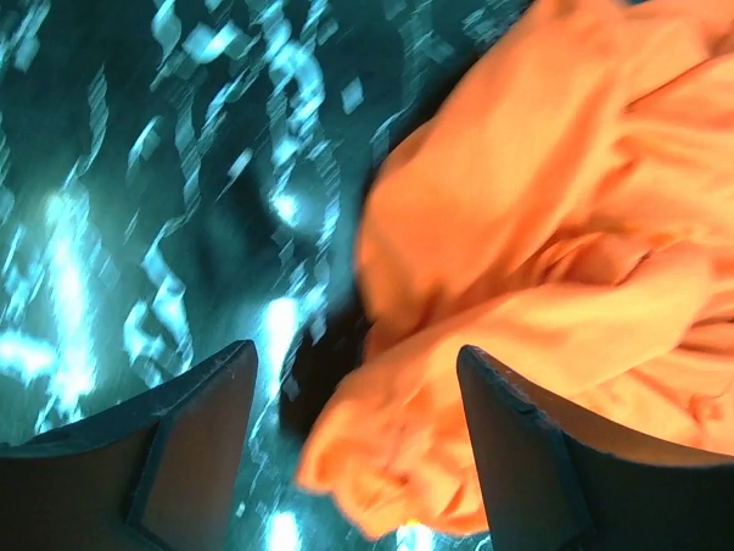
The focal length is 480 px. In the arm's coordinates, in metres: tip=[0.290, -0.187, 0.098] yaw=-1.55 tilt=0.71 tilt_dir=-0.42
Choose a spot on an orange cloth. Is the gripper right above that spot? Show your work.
Orange cloth: pixel (558, 226)
Where the gripper would land: (296, 296)
Gap right in the picture ≈ 0.127 m
Gap up in the picture ≈ 0.034 m
Picture right, in the arm's axes = (cos(yaw), sin(yaw)) = (cos(-1.55), sin(-1.55)) = (0.021, -1.000)
Picture up, in the arm's axes = (-sin(yaw), cos(yaw)) = (1.000, 0.021)
Move = gap right * picture right + gap up * picture up = 0.127 * (0.021, -1.000) + 0.034 * (1.000, 0.021) = (0.037, -0.126) m
Goal = tip + move = (0.290, -0.187) + (0.037, -0.126) = (0.327, -0.313) m
Distance to move = sqrt(0.037^2 + (-0.126)^2) = 0.131 m
Lined up (within 0.02 m)? 0.131 >= 0.02, so no
